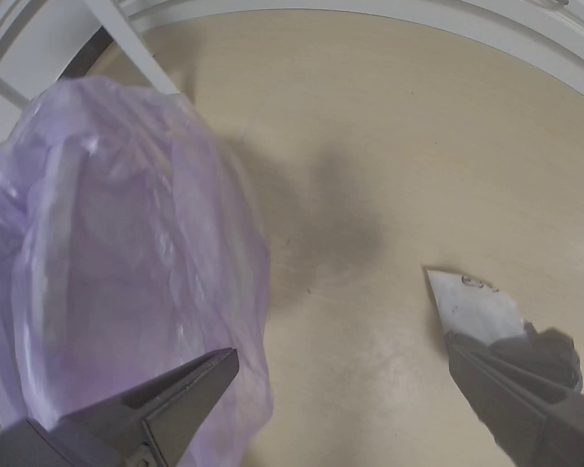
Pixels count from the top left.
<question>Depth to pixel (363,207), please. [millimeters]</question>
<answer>Looks like 275 mm.</answer>
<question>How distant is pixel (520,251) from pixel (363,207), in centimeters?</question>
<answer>Roughly 22.0 cm in a straight line.</answer>
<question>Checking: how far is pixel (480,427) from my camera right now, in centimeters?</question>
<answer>Its depth is about 16.9 cm.</answer>
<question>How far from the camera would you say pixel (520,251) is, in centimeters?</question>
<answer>About 20.4 cm.</answer>
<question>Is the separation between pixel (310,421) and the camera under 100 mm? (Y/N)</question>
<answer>N</answer>
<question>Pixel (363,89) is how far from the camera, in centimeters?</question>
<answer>I'd estimate 31.8 cm.</answer>
